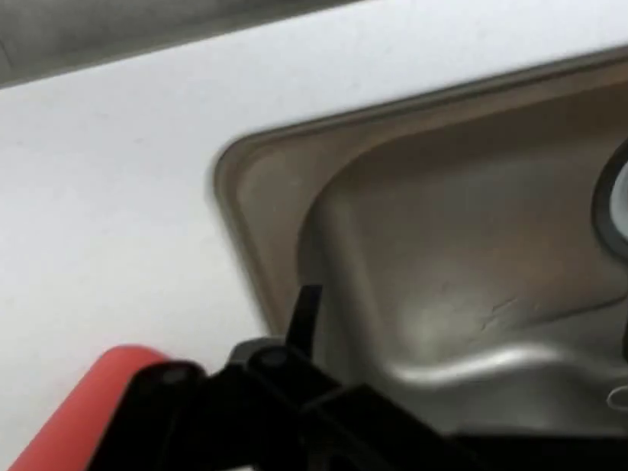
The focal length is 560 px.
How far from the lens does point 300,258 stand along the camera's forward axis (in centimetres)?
41.1

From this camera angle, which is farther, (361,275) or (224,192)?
(361,275)

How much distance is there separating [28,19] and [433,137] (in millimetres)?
1003

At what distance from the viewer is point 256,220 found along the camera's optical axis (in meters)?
0.383

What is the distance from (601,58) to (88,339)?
0.379 metres

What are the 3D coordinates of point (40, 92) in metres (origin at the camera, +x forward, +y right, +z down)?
(0.334, -0.152, -0.080)

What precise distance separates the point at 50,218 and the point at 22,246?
2.9cm

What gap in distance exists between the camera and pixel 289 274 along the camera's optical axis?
0.405 m

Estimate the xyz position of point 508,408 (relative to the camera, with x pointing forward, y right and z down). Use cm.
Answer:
(61.4, 22.1, 19.7)

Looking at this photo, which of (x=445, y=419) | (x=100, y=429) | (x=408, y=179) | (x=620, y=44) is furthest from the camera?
(x=445, y=419)

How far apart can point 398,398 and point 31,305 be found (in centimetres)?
39.4

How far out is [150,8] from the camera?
115.1 centimetres

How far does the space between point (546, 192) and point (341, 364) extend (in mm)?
275

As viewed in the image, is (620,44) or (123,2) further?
(123,2)

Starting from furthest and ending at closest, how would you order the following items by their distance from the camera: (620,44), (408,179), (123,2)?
(123,2)
(408,179)
(620,44)

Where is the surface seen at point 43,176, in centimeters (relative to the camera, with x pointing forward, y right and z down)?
(35.7, -16.1, -3.5)

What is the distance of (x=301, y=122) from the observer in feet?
1.106

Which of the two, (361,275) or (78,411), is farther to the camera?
(361,275)

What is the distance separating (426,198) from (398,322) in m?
0.150

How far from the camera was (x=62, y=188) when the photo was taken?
0.360m

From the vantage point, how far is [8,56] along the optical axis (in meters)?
1.222

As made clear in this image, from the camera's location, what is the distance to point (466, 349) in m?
0.640

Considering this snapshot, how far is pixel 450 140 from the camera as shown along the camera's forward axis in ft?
1.744
